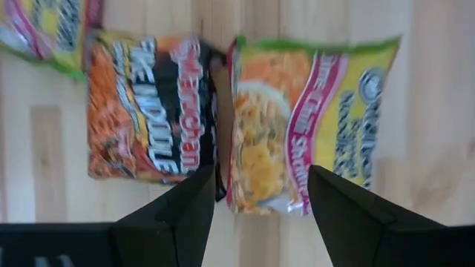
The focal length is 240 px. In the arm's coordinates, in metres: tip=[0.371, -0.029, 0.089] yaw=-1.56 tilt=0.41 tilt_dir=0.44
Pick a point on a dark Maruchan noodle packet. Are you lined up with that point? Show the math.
Dark Maruchan noodle packet: pixel (152, 107)
Going straight down, the gripper lands at: (271, 164)
Gap right in the image ≈ -0.083 m
Gap up in the image ≈ 0.039 m
Image right, in the arm's axes = (cos(yaw), sin(yaw)) = (cos(-1.56), sin(-1.56)) = (0.011, -1.000)
Image up, in the arm's axes = (-sin(yaw), cos(yaw)) = (1.000, 0.011)
Move = gap right × image right + gap up × image up = -0.083 × (0.011, -1.000) + 0.039 × (1.000, 0.011) = (0.038, 0.083) m
Goal = tip + move = (0.371, -0.029) + (0.038, 0.083) = (0.409, 0.054) m
Length of the move = √(0.038² + 0.083²) = 0.091 m
Lined up (within 0.02 m)? 0.091 ≥ 0.02, so no
